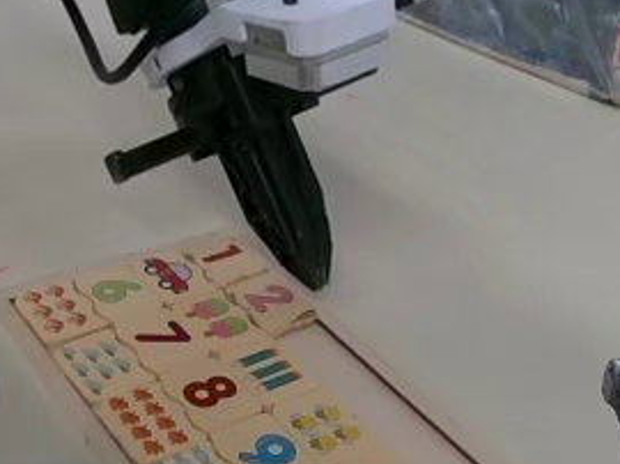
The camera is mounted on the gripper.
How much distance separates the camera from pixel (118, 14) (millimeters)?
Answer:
Approximately 392 millimeters.
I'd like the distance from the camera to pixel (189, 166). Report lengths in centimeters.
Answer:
Approximately 49.0 centimeters.
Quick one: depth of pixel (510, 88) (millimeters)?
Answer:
Approximately 653 millimeters.
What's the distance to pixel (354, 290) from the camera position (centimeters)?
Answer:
Approximately 41.5 centimeters.
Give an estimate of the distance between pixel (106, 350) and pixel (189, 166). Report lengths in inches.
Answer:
Approximately 6.4 inches.
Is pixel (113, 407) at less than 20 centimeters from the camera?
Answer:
No.
